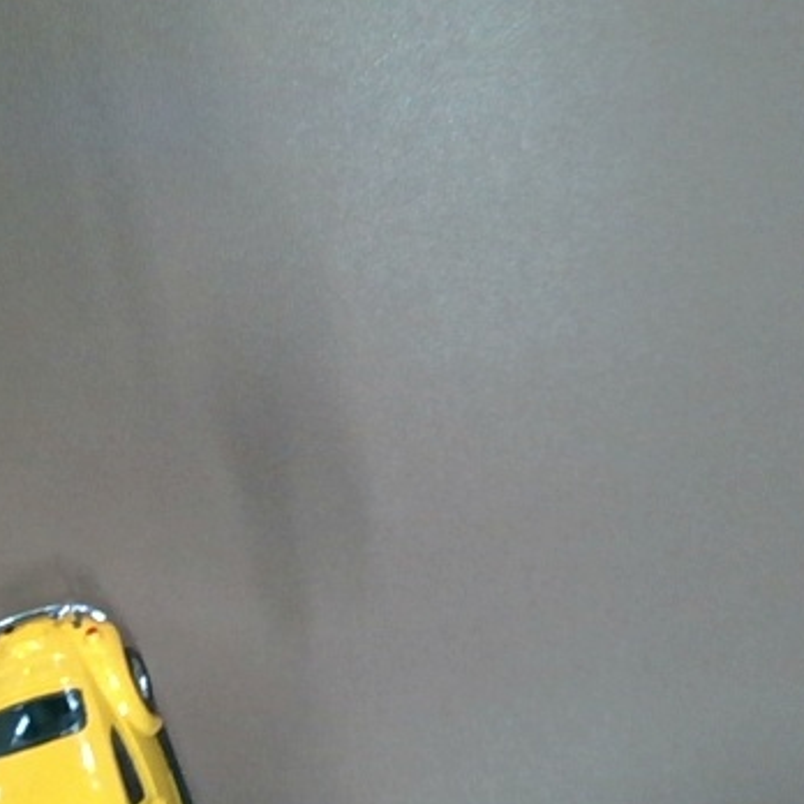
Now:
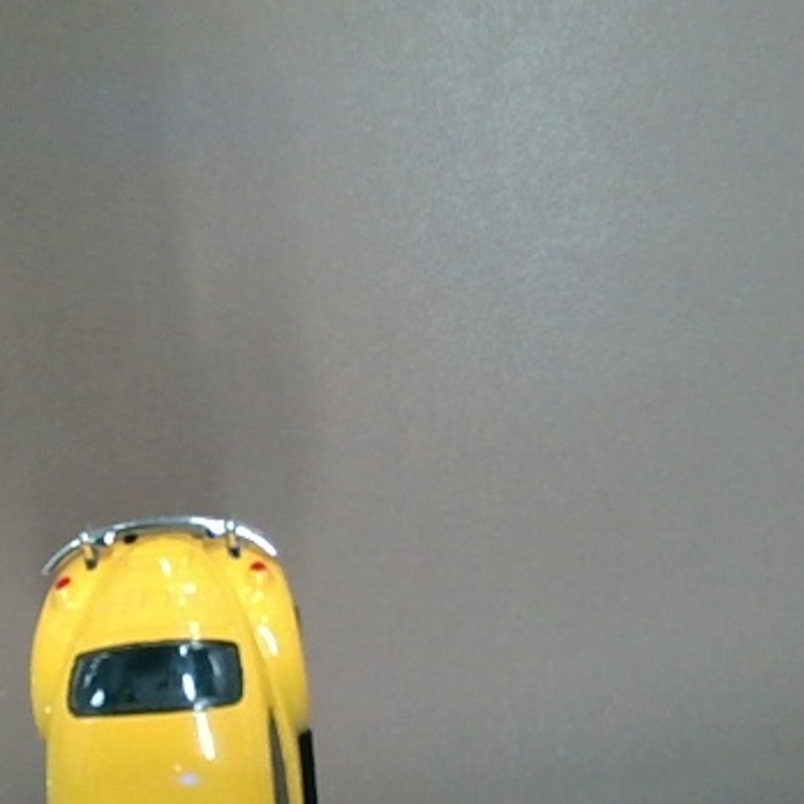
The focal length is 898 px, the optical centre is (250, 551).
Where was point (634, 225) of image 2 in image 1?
[481, 347]
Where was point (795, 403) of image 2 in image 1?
[659, 515]
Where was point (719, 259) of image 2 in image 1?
[570, 376]
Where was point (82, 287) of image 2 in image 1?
out of view
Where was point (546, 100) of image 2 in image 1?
[381, 227]
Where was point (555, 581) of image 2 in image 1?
[433, 711]
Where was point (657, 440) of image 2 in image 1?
[523, 562]
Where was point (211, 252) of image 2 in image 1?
[55, 405]
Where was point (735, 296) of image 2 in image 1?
[590, 412]
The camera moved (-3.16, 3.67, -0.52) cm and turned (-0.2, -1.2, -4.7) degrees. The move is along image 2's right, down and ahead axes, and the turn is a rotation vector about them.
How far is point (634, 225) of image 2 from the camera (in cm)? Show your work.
Same point in image 1: (481, 347)
Lens distortion: small
Without the rotation = (481, 347) rotated by (0.2, 1.2, 4.7) degrees = (518, 363)
Disparity in y = 363 - 225 = 138 px
Pixels from centre = 363 - 551 = -188 px
Depth = (focal length * move down - pixels from centre * move ahead) / disparity = (898 * 3.67 - (-188) * (-0.52)) / 138 = (3295.66 - 97.76) / 138 = 3197.9 / 138 = 23.2 cm
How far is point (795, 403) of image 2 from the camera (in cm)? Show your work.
Same point in image 1: (659, 515)
Lens distortion: small
Without the rotation = (659, 515) rotated by (0.2, 1.2, 4.7) degrees = (684, 546)
Disparity in y = 546 - 403 = 143 px
Pixels from centre = 546 - 551 = -5 px
Depth = (focal length * move down - pixels from centre * move ahead) / disparity = (898 * 3.67 - (-5) * (-0.52)) / 143 = (3295.66 - 2.6) / 143 = 3293.06 / 143 = 23.0 cm
